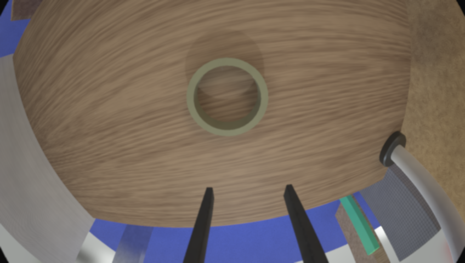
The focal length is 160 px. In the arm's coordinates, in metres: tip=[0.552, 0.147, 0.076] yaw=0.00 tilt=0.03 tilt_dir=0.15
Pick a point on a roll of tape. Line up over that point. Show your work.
Roll of tape: at (225, 125)
Going straight down, the gripper lands at: (240, 127)
Error right in the image ≈ -0.020 m
Error up in the image ≈ 0.009 m
Image right, in the arm's axes = (cos(yaw), sin(yaw)) = (cos(0.00), sin(0.00)) = (1.000, 0.000)
Image up, in the arm's axes = (-sin(yaw), cos(yaw)) = (0.000, 1.000)
Move = error right × image right + error up × image up = -0.020 × (1.000, 0.000) + 0.009 × (0.000, 1.000) = (-0.020, 0.009) m
Goal = tip + move = (0.552, 0.147) + (-0.020, 0.009) = (0.532, 0.156) m
Distance to move = √((-0.020)² + 0.009²) = 0.022 m
Lined up before the move (within 0.02 m)? 0.022 ≥ 0.02, so no
